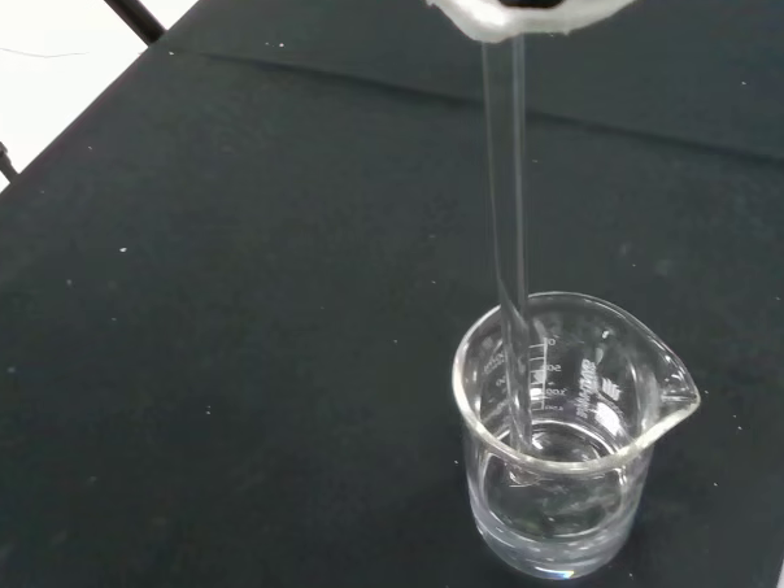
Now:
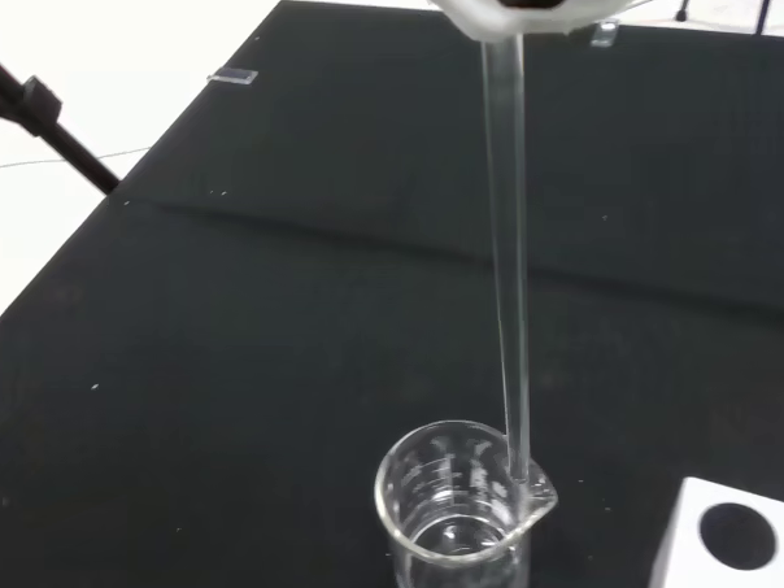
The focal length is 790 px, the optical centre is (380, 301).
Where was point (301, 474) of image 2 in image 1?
[356, 362]
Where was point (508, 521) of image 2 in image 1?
[617, 431]
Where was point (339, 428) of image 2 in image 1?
[403, 313]
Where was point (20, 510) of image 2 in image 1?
[28, 381]
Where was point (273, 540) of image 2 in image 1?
[318, 435]
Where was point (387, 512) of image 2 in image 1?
[466, 399]
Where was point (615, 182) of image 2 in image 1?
[759, 43]
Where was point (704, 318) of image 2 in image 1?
out of view
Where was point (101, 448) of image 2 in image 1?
[125, 318]
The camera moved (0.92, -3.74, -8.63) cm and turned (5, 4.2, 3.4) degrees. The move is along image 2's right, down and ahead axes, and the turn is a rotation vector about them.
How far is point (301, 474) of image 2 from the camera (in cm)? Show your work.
Same point in image 1: (356, 362)
Lens distortion: small
Corrected for the turn = (356, 362) rotated by (-5, -4.2, -3.4) degrees = (303, 436)
Parallax in y = 436 - 474 = -38 px
Pixels from centre = 436 - 301 = 135 px
Depth = (focal length * move down - pixels from centre * move ahead) / parallax = (790 * (-3.74) - 135 * (-8.63)) / (-38) = (-2954.6 - (-1165.05)) / (-38) = -1789.55 / (-38) = 47.1 cm
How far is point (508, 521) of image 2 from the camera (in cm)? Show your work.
Same point in image 1: (617, 431)
Lens distortion: small
Corrected for the turn = (617, 431) rotated by (-5, -4.2, -3.4) degrees = (568, 487)
Parallax in x = 568 - 508 = 60 px
Pixels from centre = 568 - 380 = 188 px
Depth = (focal length * move right - pixels from centre * move ahead) / parallax = (790 * 0.92 - 188 * (-8.63)) / 60 = (726.8 - (-1622.44)) / 60 = 2349.24 / 60 = 39.2 cm
